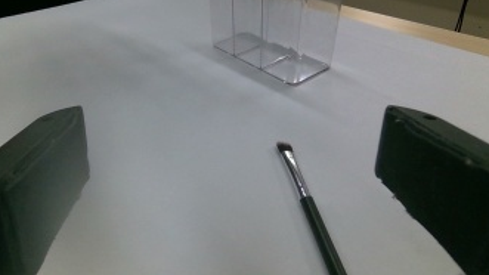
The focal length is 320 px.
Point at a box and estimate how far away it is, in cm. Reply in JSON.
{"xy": [275, 14], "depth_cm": 27.4}
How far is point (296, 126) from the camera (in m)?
0.246
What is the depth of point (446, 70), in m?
0.295
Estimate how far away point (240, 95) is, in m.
0.288
